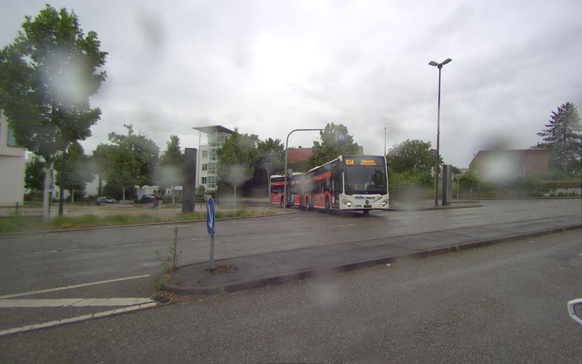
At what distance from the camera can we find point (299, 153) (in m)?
70.9

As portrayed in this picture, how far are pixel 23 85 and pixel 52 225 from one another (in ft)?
15.7

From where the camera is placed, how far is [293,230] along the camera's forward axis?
9.56m

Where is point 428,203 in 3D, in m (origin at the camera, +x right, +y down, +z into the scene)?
(9.76, 1.34, 21.60)

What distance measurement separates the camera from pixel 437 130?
2174 centimetres

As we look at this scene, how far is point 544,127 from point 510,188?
40.6 meters

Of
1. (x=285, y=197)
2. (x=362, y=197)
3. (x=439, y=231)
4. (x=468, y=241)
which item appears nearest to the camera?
(x=468, y=241)

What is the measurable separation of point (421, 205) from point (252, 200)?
32849mm

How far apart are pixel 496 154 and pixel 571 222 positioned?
2883 inches

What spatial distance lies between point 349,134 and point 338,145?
336 cm

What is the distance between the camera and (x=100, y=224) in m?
10.7

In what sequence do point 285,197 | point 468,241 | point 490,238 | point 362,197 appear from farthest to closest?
point 285,197, point 362,197, point 490,238, point 468,241

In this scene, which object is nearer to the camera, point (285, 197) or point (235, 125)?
point (285, 197)

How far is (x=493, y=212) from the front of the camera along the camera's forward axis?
16.3 metres

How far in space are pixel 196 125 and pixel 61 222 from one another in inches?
2455

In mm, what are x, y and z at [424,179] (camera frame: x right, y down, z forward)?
(20201, -709, 45854)

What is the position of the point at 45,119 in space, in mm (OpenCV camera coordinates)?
(-9019, -2242, 10867)

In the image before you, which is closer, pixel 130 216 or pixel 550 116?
pixel 130 216

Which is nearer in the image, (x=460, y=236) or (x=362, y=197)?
(x=460, y=236)

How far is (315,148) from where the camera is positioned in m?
44.7

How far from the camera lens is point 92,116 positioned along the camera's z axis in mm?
12362

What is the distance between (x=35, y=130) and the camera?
11.1 metres

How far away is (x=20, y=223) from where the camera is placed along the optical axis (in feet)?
34.5
